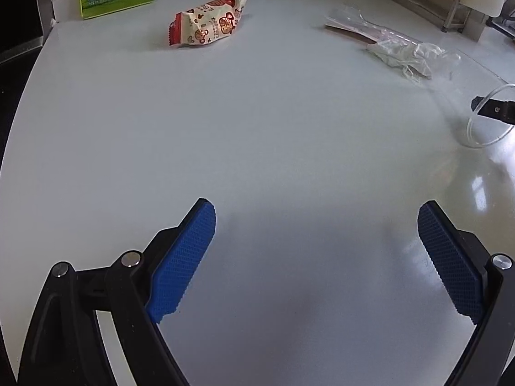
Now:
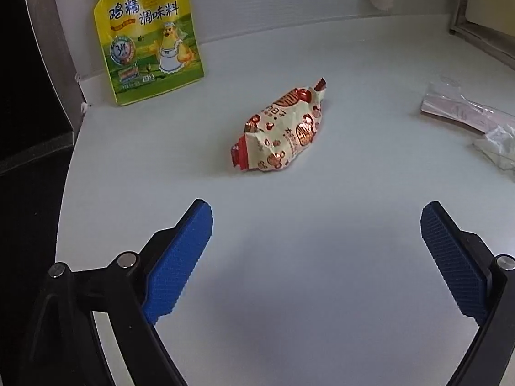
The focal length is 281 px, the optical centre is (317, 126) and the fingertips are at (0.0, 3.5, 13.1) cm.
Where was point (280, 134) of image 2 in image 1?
[206, 20]
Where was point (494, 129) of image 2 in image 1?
[387, 40]
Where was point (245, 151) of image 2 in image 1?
[179, 27]
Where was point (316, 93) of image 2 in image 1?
[239, 1]
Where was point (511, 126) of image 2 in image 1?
[404, 41]
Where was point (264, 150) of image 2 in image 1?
[193, 26]
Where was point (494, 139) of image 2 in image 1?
[385, 45]
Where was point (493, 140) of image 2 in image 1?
[384, 45]
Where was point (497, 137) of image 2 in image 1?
[388, 44]
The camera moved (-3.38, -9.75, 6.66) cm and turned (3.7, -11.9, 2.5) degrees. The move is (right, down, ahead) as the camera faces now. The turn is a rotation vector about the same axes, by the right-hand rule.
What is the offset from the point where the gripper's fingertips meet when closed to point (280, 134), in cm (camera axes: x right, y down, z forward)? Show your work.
In image 1: (206, 20)
Lens distortion: too large to triangulate
Depth by eye ~ 22.9 cm
Right of the camera = (x - centre x) * depth / focal length = (280 - 317) * 22.9 / 281 = -3.0 cm
Down from the camera = (y - centre y) * depth / focal length = (134 - 126) * 22.9 / 281 = 0.7 cm
Offset = (right, down, depth) - fingertips = (-3.0, 0.7, 22.9) - (0.0, 3.5, 13.1) = (-3.0, -2.8, 9.8) cm
Would the fingertips close on that exact spot? no
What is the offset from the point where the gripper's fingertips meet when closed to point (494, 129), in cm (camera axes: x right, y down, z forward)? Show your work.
In image 1: (387, 40)
Lens distortion: too large to triangulate
Depth by eye ~ 25.7 cm
Right of the camera ~ 19.0 cm
Down from the camera ~ 0.3 cm
Offset = (right, down, depth) - fingertips = (19.0, 0.3, 25.7) - (0.0, 3.5, 13.1) = (19.0, -3.2, 12.6) cm
Would the fingertips close on that exact spot? no
